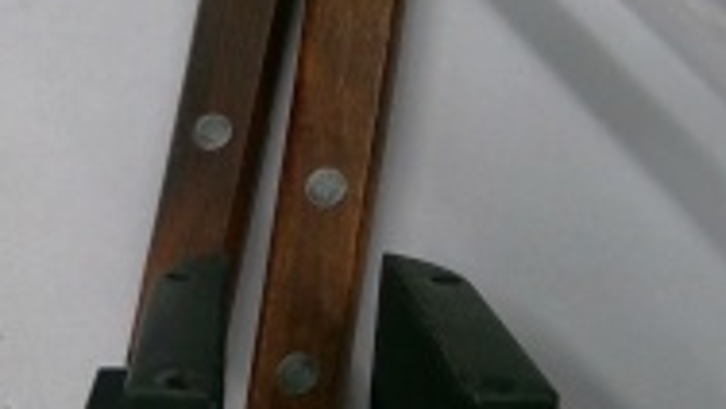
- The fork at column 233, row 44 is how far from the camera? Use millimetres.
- 133 millimetres
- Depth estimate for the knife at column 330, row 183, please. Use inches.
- 4.9 inches
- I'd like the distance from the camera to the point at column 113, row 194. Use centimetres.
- 13.5 centimetres
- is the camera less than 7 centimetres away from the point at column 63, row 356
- No
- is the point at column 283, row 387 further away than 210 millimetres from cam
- No
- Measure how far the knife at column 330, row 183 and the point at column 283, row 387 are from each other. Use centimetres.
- 3.1 centimetres
